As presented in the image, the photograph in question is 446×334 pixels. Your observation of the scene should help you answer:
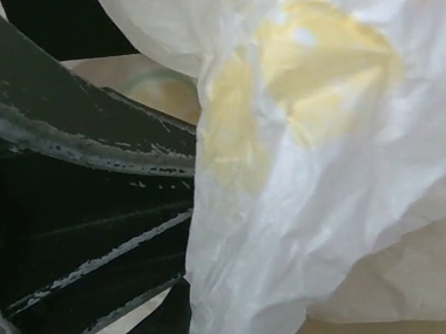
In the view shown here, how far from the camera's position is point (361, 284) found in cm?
16.4

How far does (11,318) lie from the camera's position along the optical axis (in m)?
0.10

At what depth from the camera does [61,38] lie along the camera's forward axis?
0.17 m

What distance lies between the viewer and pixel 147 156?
0.09 metres

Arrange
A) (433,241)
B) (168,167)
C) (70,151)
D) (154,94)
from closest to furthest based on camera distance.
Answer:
1. (70,151)
2. (168,167)
3. (433,241)
4. (154,94)

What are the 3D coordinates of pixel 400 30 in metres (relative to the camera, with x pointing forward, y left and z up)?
(0.079, -0.027, 0.021)

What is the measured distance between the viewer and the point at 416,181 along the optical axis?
8.8cm

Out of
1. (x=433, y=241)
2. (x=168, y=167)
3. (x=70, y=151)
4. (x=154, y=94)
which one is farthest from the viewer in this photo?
(x=154, y=94)

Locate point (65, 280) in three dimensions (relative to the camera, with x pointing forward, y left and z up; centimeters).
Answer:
(10.3, 3.2, -2.3)

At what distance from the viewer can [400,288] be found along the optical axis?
161 mm

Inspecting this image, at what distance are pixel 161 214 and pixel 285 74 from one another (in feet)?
0.14

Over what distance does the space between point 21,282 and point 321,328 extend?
11.5 centimetres

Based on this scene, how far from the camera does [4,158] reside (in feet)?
0.28

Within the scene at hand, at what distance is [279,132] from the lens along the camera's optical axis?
81 millimetres

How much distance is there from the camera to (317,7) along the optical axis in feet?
0.27

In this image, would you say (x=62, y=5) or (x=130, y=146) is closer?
(x=130, y=146)

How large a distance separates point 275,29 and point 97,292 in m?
0.07

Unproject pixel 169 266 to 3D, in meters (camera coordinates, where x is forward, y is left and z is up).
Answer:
(0.122, 0.013, -0.024)

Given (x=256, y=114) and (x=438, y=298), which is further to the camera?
(x=438, y=298)

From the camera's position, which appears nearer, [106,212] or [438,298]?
[106,212]

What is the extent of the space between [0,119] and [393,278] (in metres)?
0.13

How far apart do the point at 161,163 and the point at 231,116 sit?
0.052 feet

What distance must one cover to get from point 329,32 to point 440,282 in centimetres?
10.9
